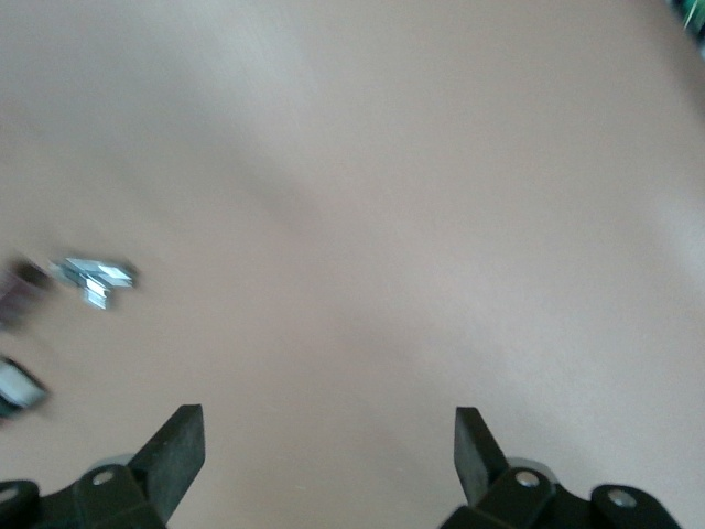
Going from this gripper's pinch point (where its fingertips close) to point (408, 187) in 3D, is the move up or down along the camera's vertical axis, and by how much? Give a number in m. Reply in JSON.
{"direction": "up", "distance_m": 0.132}

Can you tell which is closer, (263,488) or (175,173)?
(175,173)

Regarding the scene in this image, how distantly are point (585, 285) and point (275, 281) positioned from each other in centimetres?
27.7

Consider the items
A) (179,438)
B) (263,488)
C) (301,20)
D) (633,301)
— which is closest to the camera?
(179,438)

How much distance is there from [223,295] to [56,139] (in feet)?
0.623

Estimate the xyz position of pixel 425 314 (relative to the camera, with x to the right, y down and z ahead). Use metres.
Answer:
(0.063, 0.041, 0.384)

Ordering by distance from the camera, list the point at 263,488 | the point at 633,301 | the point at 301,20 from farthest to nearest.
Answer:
the point at 263,488 > the point at 633,301 > the point at 301,20

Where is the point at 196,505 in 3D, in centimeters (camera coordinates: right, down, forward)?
(-15.5, 23.0, 41.2)

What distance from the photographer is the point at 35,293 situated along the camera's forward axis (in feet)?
1.184

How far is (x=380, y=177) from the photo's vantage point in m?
0.364

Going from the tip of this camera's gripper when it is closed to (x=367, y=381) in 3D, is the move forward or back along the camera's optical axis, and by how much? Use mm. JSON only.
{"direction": "forward", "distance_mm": 229}

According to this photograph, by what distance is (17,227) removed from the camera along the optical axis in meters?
0.367

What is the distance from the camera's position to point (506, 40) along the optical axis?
347mm

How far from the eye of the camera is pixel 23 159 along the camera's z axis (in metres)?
0.358

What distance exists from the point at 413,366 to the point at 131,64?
0.352 m

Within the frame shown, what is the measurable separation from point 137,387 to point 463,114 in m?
0.379

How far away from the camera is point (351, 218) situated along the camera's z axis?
1.212 ft

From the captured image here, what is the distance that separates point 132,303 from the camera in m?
0.378

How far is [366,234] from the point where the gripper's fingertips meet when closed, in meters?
0.228

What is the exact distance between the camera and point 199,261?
0.374m

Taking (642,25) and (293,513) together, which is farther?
(293,513)

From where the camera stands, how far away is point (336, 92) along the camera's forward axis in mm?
352

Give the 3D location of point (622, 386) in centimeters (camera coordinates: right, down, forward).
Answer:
(25.0, 11.0, 39.7)

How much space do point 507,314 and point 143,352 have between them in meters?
0.331

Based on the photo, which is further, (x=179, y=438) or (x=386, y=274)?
(x=386, y=274)

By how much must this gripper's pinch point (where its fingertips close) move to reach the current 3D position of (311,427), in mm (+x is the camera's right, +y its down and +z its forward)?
(-32, 86, 236)

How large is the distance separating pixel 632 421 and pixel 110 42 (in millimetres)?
571
